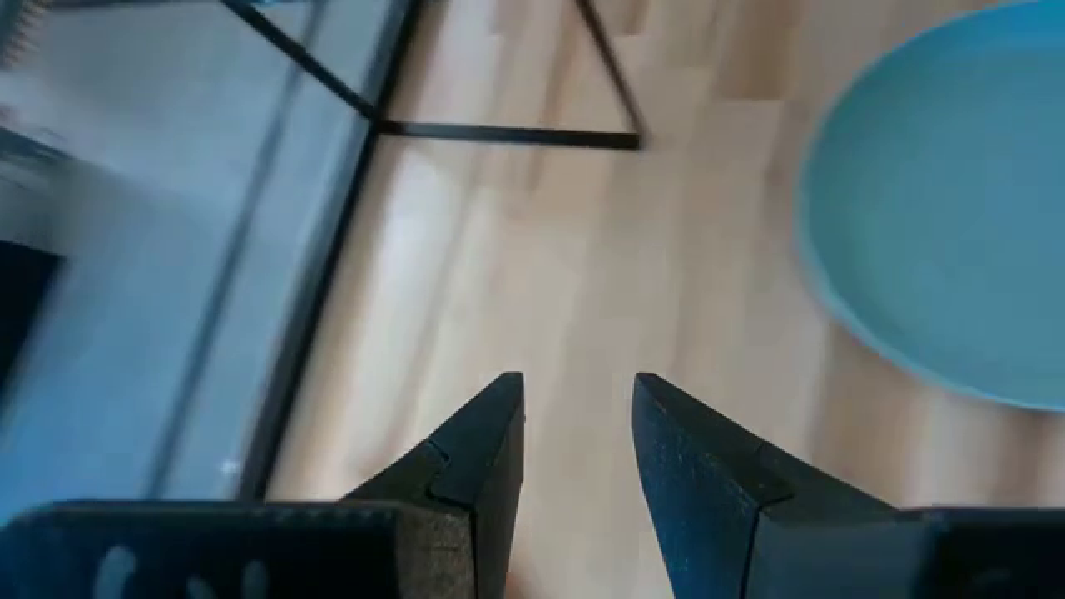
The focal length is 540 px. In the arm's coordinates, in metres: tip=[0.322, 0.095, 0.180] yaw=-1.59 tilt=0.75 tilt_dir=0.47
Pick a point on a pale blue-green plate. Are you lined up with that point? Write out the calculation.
Pale blue-green plate: pixel (929, 222)
Going straight down, the gripper lands at: (706, 440)
Offset right in the image ≈ 0.114 m
Offset up in the image ≈ 0.098 m
Image right, in the arm's axes = (cos(yaw), sin(yaw)) = (cos(-1.59), sin(-1.59)) = (-0.019, -1.000)
Image up, in the arm's axes = (-sin(yaw), cos(yaw)) = (1.000, -0.019)
Move = offset right × image right + offset up × image up = 0.114 × (-0.019, -1.000) + 0.098 × (1.000, -0.019) = (0.096, -0.116) m
New position = tip + move = (0.322, 0.095) + (0.096, -0.116) = (0.418, -0.021) m
Distance to move = √(0.096² + (-0.116)²) = 0.151 m
Lined up (within 0.02 m)? 0.151 ≥ 0.02, so no
